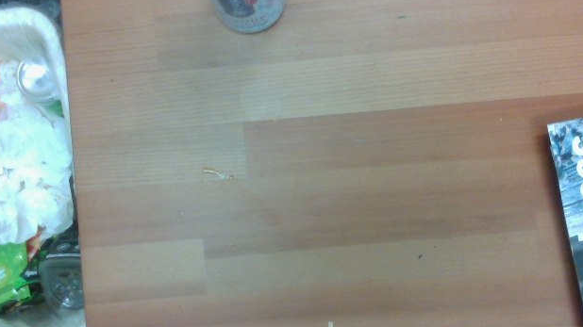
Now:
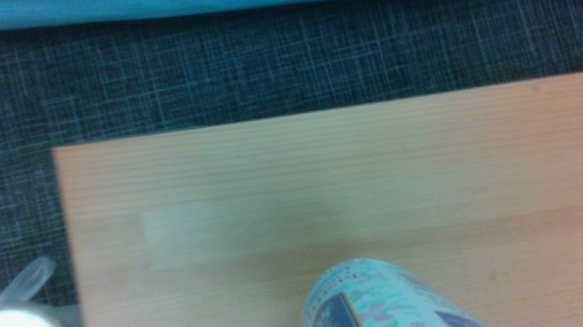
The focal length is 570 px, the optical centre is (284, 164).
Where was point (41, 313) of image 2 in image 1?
[42, 12]
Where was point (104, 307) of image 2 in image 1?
out of view
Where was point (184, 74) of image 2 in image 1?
out of view
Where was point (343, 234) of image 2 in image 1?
out of view
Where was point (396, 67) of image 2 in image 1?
out of view
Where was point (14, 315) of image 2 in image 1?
[24, 9]
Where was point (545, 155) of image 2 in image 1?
out of view
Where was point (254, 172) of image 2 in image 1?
out of view
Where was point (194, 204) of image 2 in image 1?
out of view
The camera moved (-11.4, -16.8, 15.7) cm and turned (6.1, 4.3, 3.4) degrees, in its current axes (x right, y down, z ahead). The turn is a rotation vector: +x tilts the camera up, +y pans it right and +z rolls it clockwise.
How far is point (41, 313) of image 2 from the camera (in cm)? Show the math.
Match in image 1: (42, 12)
Lens distortion: small
Corrected for the turn = (42, 12) rotated by (-6.1, -4.3, -3.4) degrees = (-11, 87)
Disparity in y = 87 − 313 = -226 px
Pixels from centre = 87 − 164 = -77 px
Depth = (focal length × move down − pixels from centre × move ahead) ÷ disparity = (570 × (-16.8) − (-77) × 15.7) ÷ (-226) = (-9576 − (-1208.9)) ÷ (-226) = -8367.1 ÷ (-226) = 37.0 cm
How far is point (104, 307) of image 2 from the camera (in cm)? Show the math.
Match in image 1: out of view, so can't triangulate
Depth by eye ≈ 29.2 cm
